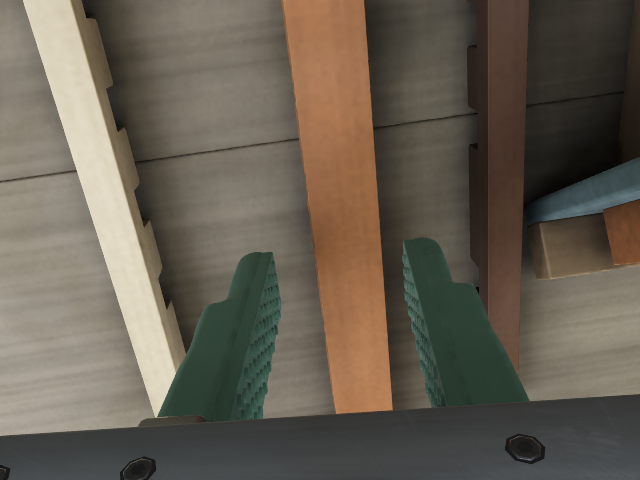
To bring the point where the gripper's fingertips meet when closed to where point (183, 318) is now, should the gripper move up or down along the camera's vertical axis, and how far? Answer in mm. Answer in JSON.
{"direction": "down", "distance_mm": 19}

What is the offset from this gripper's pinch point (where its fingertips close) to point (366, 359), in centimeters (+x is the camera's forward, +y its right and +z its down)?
(2.8, 1.1, 3.3)

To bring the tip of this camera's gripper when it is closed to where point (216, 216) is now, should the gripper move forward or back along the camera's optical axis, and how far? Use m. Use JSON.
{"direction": "forward", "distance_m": 0.019}

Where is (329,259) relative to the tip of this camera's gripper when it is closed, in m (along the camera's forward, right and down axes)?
(0.010, -0.003, -0.004)

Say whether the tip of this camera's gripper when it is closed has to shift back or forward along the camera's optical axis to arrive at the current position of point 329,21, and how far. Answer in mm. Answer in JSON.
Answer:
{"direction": "back", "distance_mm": 19}

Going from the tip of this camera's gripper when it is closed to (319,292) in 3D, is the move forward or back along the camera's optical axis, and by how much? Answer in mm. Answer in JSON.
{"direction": "forward", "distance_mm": 27}

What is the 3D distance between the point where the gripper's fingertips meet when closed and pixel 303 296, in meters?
0.039

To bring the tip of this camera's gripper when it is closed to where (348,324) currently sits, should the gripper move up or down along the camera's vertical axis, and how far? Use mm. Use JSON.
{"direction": "down", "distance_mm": 19}

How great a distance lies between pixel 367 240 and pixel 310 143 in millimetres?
37

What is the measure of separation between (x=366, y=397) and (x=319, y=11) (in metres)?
0.135

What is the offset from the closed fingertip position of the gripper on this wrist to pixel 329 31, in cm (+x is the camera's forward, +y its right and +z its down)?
(-1.8, -0.4, -6.8)

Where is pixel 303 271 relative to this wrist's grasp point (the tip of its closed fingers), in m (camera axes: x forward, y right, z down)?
(0.031, -0.012, 0.001)

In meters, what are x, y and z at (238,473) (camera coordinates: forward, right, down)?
(0.068, -0.011, 0.030)

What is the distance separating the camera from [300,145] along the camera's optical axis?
0.169 meters

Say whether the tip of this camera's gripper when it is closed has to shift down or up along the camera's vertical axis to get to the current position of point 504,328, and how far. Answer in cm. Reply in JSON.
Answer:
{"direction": "down", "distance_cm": 2.2}

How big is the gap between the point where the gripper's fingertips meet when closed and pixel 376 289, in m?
0.022

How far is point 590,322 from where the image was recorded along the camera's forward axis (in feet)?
0.710

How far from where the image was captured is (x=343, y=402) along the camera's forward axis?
0.651 ft

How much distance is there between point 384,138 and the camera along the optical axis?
0.581 ft

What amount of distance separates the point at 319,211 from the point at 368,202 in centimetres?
1.6
